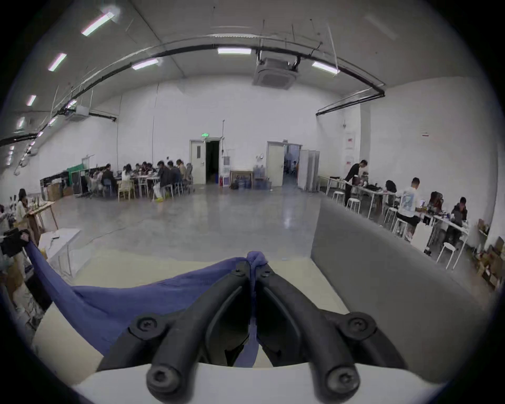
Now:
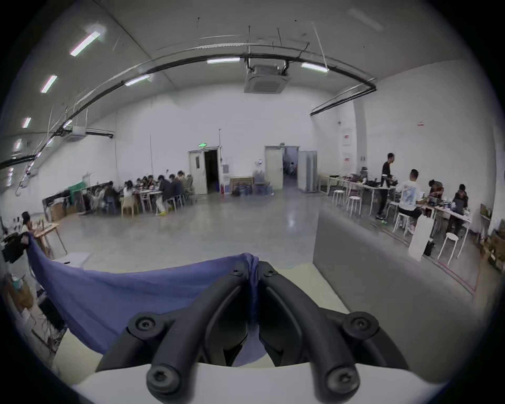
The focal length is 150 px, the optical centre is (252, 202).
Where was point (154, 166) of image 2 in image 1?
[155, 153]
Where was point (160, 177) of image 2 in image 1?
[160, 163]
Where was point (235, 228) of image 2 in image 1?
[231, 220]
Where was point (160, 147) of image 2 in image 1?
[163, 134]
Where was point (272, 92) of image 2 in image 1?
[280, 87]
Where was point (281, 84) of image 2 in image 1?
[289, 80]
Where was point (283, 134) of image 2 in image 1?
[286, 131]
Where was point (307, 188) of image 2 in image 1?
[307, 187]
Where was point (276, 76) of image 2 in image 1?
[286, 71]
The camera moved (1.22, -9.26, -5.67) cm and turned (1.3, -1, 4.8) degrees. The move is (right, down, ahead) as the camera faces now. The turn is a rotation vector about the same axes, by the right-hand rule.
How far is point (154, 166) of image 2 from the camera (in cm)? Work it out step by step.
Match in image 1: (155, 153)
Lens distortion: too large to triangulate
Estimated depth ≈ 616.8 cm
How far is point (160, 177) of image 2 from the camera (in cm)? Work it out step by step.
Match in image 1: (160, 163)
Lens distortion: too large to triangulate
Estimated depth ≈ 413.7 cm
